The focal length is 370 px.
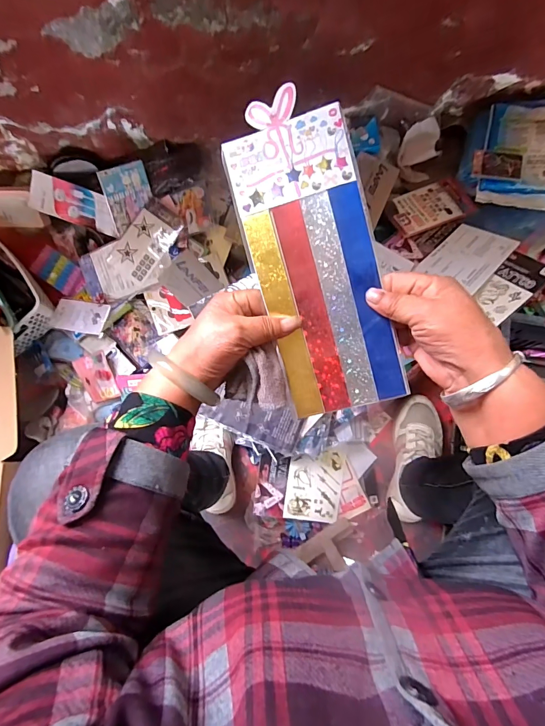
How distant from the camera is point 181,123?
753mm

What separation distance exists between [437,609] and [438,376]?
0.16m

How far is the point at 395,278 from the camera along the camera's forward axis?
0.31 meters

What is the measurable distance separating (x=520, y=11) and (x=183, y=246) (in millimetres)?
691

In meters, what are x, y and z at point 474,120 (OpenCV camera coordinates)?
(0.421, -0.504, 0.772)

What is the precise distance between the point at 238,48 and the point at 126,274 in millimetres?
452

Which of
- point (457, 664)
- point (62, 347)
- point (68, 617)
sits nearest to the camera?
point (457, 664)

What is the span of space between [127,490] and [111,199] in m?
0.66

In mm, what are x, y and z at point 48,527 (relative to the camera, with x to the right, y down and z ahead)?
(-159, 117, 263)

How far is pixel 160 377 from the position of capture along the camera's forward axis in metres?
0.31

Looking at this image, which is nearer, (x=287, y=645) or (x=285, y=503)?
(x=287, y=645)

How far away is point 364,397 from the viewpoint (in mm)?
338

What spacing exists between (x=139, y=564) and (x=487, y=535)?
0.33 m

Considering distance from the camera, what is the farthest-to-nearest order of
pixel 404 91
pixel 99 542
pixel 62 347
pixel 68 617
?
pixel 62 347 > pixel 404 91 > pixel 99 542 > pixel 68 617

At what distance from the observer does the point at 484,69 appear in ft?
2.28

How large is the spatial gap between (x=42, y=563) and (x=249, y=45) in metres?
0.75

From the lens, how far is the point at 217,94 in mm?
692

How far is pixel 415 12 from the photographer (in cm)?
57.7

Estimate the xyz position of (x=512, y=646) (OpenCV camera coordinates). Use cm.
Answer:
(13.5, 16.0, 20.9)

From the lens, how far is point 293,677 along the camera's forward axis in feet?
0.63

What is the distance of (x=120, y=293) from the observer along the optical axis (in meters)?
0.79

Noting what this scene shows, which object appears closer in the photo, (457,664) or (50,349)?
(457,664)

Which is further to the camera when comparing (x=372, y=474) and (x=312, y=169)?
(x=372, y=474)
